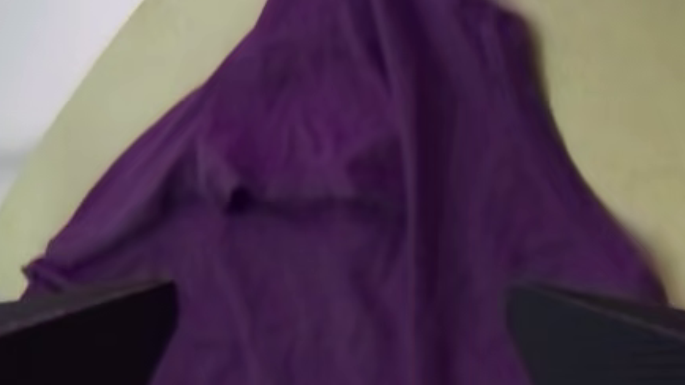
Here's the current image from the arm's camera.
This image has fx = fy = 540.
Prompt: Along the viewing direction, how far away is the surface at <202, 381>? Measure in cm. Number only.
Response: 42.3

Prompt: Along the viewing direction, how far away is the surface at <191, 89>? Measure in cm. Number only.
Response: 39.5

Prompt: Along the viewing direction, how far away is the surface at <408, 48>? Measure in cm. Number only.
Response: 27.5

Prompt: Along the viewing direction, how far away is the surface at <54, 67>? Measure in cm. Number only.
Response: 53.9

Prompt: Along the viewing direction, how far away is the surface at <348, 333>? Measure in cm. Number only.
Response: 32.9

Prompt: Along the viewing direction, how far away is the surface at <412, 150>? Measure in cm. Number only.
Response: 27.8

